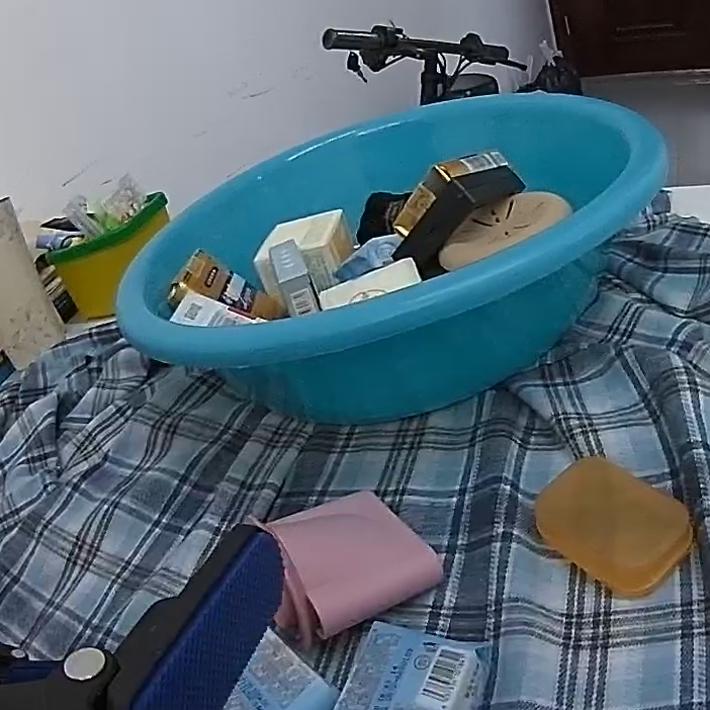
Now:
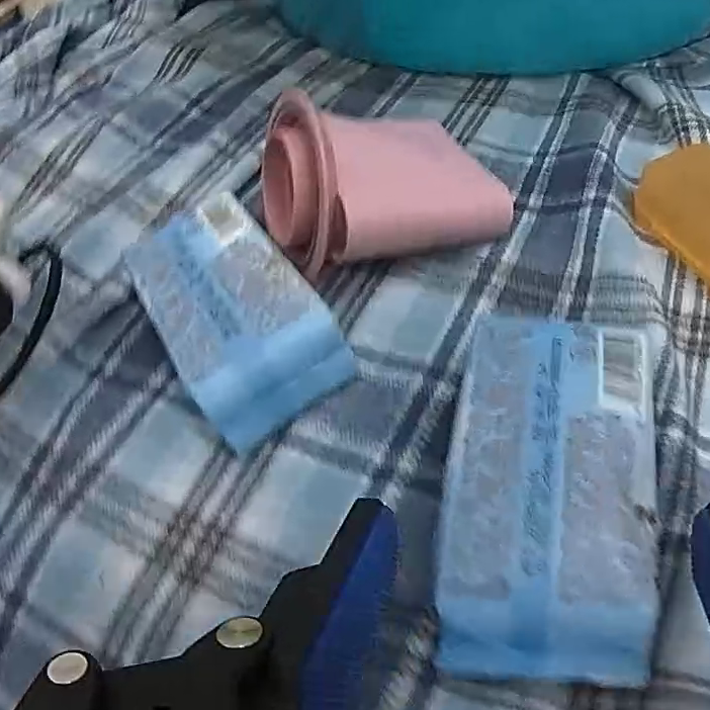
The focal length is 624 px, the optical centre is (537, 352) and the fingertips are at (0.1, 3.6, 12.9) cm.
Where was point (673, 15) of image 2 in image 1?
[547, 322]
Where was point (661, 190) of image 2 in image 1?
[554, 512]
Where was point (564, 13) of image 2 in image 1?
[462, 346]
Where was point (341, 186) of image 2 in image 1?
[307, 589]
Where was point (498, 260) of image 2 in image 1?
[441, 603]
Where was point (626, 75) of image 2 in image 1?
[522, 386]
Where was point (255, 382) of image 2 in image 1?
out of view
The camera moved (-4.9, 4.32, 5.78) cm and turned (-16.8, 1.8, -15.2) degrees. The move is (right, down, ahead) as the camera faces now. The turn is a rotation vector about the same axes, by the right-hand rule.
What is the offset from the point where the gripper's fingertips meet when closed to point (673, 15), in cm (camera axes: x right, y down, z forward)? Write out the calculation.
Same point in image 1: (547, 322)
Lens distortion: too large to triangulate
Depth by eye ≈ 23.9 cm
Right of the camera ≈ 5.9 cm
Down from the camera ≈ -14.7 cm
Offset = (right, down, depth) - fingertips = (5.9, -14.7, 23.9) - (0.1, 3.6, 12.9) = (5.8, -18.3, 11.0) cm
Would the fingertips close on that exact spot? no
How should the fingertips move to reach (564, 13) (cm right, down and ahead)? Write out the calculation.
Same point in image 1: (462, 346)
Lens distortion: too large to triangulate
Depth by eye ≈ 22.0 cm
Right of the camera ≈ 1.1 cm
Down from the camera ≈ -13.4 cm
Offset = (right, down, depth) - fingertips = (1.1, -13.4, 22.0) - (0.1, 3.6, 12.9) = (1.0, -17.0, 9.1) cm
Would the fingertips close on that exact spot? no
